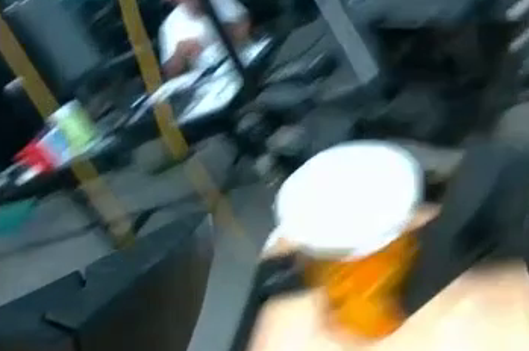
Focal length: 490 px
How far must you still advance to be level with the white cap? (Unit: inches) 2.3 inches
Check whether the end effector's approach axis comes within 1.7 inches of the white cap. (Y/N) Y
